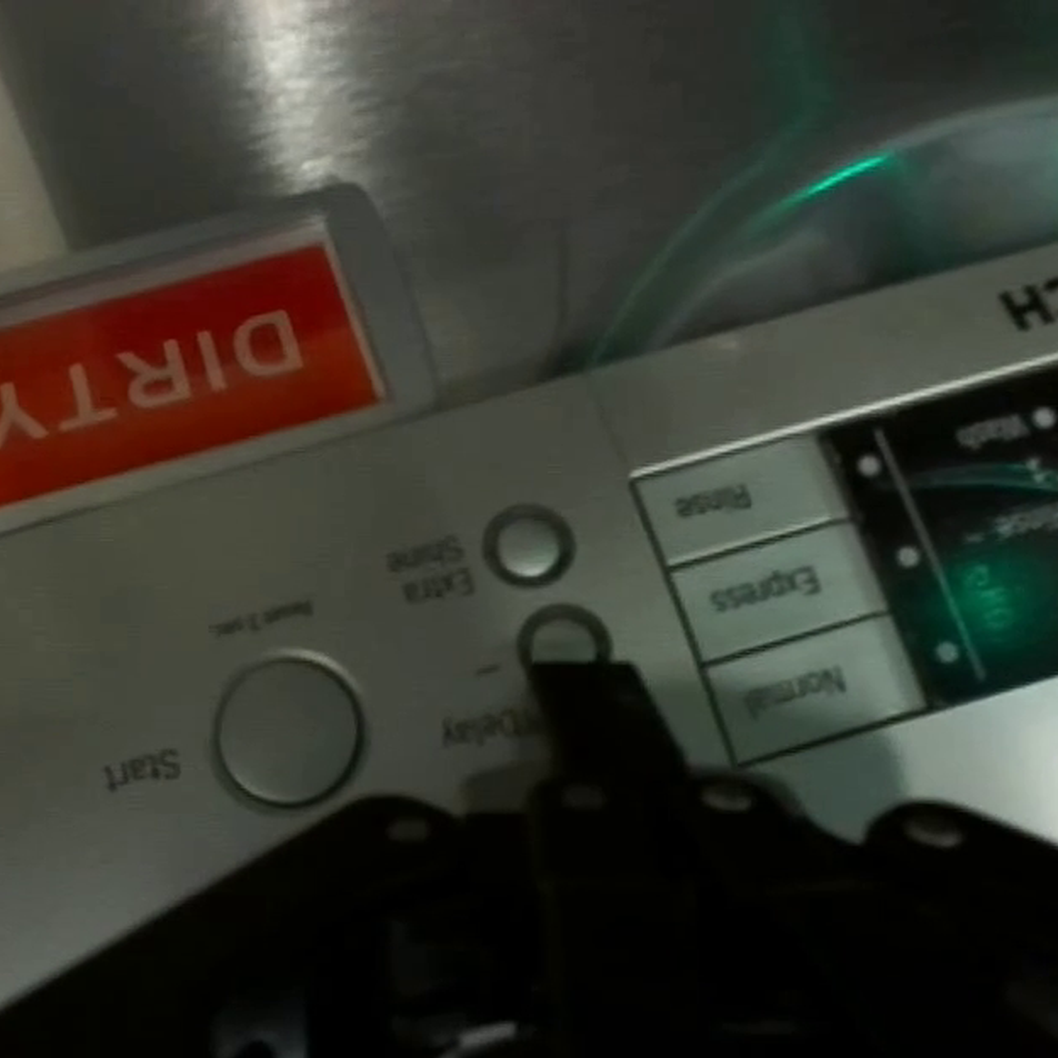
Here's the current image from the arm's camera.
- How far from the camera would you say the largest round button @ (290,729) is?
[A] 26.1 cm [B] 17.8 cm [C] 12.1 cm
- [B]
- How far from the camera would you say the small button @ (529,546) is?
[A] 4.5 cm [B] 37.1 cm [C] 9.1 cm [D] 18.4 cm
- [D]
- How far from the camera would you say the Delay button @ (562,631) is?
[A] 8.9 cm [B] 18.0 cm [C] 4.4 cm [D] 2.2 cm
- [B]
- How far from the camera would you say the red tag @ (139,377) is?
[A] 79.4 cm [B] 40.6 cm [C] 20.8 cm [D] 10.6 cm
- [C]
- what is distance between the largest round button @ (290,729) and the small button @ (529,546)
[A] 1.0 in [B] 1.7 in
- [B]
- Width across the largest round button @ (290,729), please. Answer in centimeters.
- 2.2 cm.
